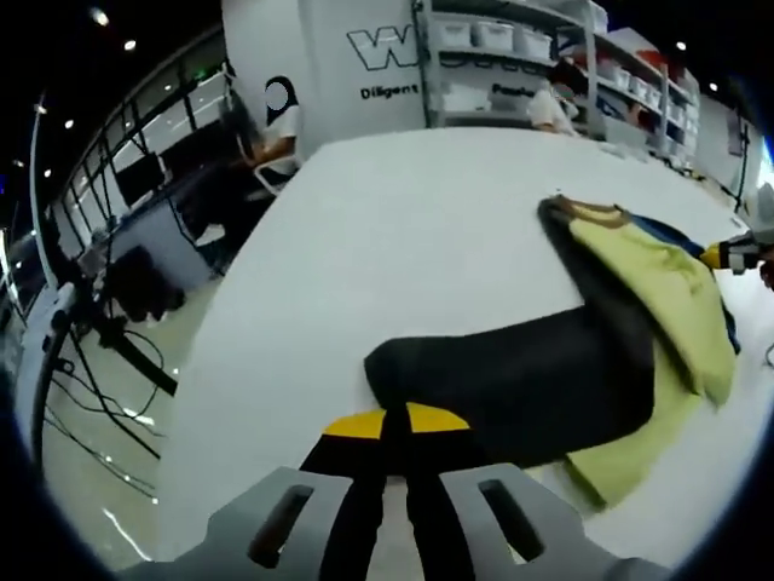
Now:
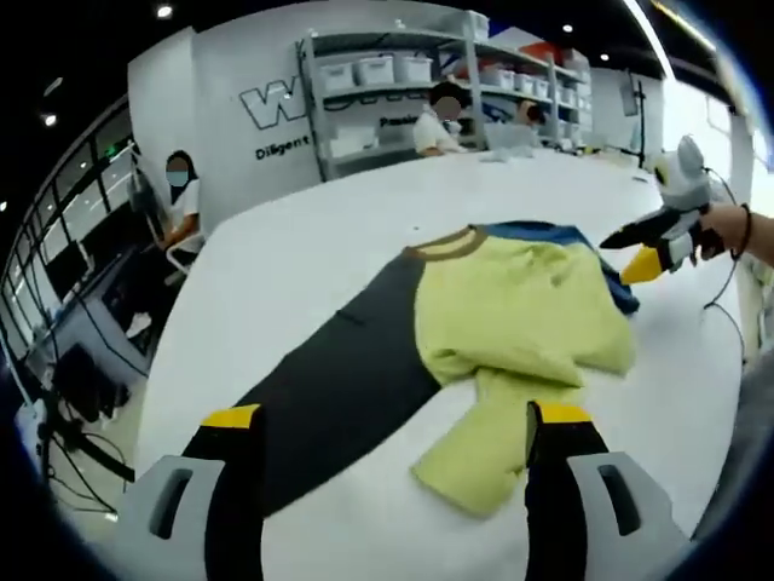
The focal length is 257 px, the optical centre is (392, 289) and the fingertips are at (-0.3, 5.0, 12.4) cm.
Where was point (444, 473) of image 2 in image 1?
[596, 459]
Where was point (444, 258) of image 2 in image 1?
[595, 222]
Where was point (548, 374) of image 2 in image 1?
[691, 374]
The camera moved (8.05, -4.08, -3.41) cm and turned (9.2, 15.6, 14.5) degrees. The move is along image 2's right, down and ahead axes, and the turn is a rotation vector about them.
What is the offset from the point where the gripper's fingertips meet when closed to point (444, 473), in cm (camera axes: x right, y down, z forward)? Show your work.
Same point in image 1: (596, 459)
Lens distortion: too large to triangulate
Depth: about 13.1 cm
Right of the camera: about 3.3 cm
Down from the camera: about 11.8 cm
Offset = (right, down, depth) - fingertips = (3.3, 11.8, 13.1) - (-0.3, 5.0, 12.4) = (3.6, 6.8, 0.7) cm
Would the fingertips close on that exact spot? no
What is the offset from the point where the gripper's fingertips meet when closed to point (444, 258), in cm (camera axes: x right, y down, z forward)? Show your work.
Same point in image 1: (595, 222)
Lens distortion: too large to triangulate
Depth: about 34.0 cm
Right of the camera: about 7.1 cm
Down from the camera: about -4.2 cm
Offset = (right, down, depth) - fingertips = (7.1, -4.2, 34.0) - (-0.3, 5.0, 12.4) = (7.4, -9.2, 21.6) cm
Would the fingertips close on that exact spot? no
